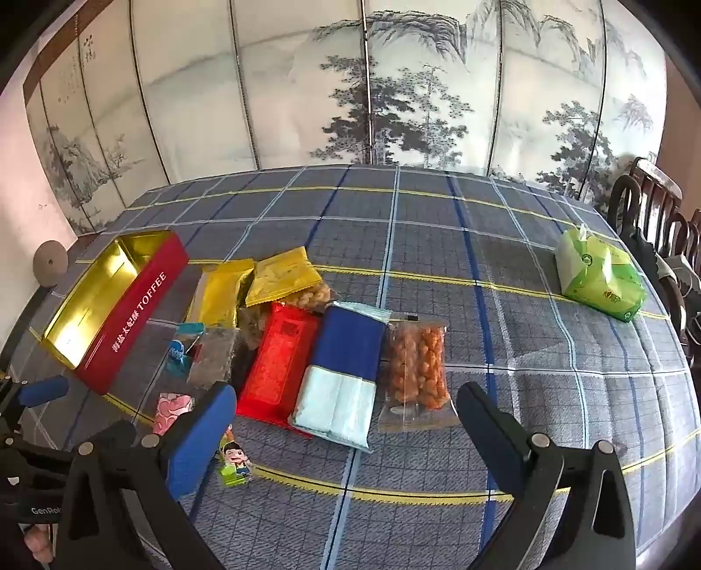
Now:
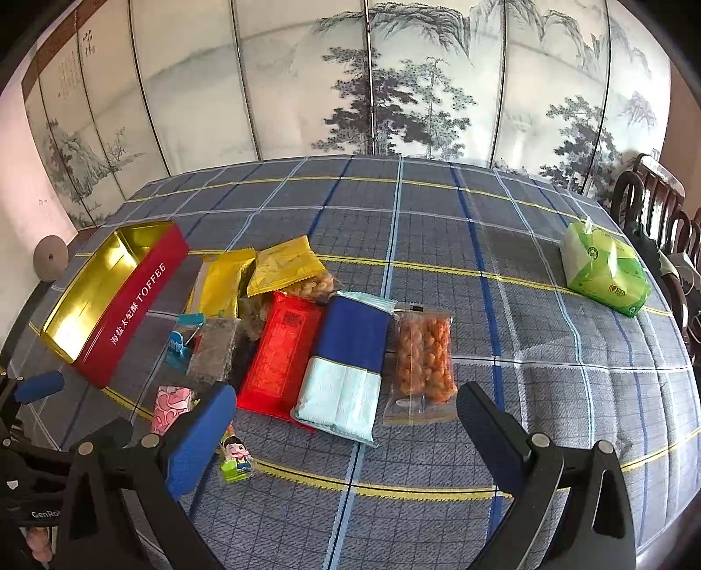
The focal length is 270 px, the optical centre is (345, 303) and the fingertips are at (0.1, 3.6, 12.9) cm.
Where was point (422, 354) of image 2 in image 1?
[416, 363]
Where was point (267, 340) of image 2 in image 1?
[266, 348]
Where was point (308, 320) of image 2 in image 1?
[305, 330]
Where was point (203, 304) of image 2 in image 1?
[203, 314]
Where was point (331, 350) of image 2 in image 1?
[327, 358]
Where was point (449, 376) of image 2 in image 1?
[442, 384]
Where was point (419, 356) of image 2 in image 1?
[413, 364]
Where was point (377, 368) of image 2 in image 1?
[372, 377]
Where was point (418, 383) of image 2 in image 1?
[412, 391]
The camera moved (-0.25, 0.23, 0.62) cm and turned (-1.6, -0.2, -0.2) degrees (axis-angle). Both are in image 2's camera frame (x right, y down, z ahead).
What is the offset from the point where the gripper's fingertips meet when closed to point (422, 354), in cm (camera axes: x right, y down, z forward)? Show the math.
Same point in image 1: (416, 363)
Lens distortion: small
With the camera's turn undone = (416, 363) rotated by (1.6, 0.2, 0.2) degrees = (416, 355)
Parallax in x = 416 - 422 = -6 px, too small to triangulate
Estimated depth ≈ 19.3 cm
Right of the camera ≈ 5.8 cm
Down from the camera ≈ 3.8 cm
Offset = (right, down, depth) - fingertips = (5.8, 3.8, 19.3) - (0.1, 3.6, 12.9) = (5.7, 0.2, 6.4) cm
Would the fingertips close on that exact spot? no
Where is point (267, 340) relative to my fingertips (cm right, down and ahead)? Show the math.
Same point in image 1: (266, 348)
Lens distortion: small
With the camera's turn undone = (266, 348) rotated by (1.6, 0.2, 0.2) degrees = (267, 340)
Parallax in x = 267 - 267 = 0 px, too small to triangulate
Estimated depth ≈ 20.0 cm
Right of the camera ≈ -6.0 cm
Down from the camera ≈ 2.8 cm
Offset = (right, down, depth) - fingertips = (-6.0, 2.8, 20.0) - (0.1, 3.6, 12.9) = (-6.1, -0.8, 7.1) cm
Would the fingertips close on that exact spot? no
